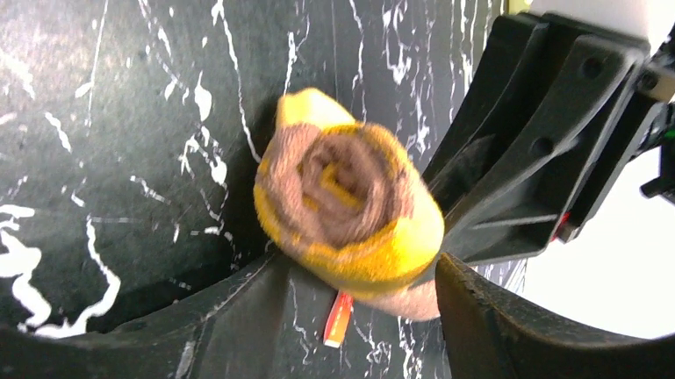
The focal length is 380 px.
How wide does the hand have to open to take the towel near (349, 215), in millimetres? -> 66
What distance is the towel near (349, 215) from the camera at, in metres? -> 0.117
